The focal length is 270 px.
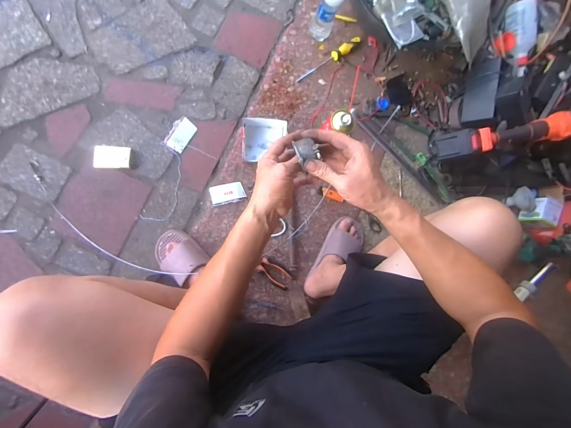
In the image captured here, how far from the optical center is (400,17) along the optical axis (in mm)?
693

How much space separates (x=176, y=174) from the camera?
751 millimetres

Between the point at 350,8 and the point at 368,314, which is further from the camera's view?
the point at 350,8

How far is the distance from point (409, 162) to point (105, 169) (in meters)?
0.891

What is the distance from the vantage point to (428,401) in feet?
0.873

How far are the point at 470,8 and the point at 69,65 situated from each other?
1081mm

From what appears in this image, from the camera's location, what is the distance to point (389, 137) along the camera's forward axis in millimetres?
839

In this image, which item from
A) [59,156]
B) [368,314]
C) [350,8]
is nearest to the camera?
[368,314]

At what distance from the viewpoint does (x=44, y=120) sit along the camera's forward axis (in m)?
0.720

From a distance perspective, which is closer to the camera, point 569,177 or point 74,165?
point 74,165

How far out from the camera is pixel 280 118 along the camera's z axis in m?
0.783

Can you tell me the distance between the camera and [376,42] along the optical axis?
2.737ft

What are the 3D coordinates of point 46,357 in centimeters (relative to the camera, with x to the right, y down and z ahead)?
(-26.7, 16.0, 30.1)

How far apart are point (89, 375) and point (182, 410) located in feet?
0.465

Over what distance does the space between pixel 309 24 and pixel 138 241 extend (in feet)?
2.648

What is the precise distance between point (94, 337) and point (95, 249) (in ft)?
1.522

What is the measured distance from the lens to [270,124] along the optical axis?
0.763 m

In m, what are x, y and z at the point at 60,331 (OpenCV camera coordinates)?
(-0.257, 0.135, 0.306)

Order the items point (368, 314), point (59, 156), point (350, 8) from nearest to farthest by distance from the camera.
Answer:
point (368, 314)
point (59, 156)
point (350, 8)

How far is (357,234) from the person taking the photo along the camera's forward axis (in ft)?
2.562

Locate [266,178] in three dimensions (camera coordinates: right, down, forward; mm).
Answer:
(-27, -51, 390)

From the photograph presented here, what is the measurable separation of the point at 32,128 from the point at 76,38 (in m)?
0.275
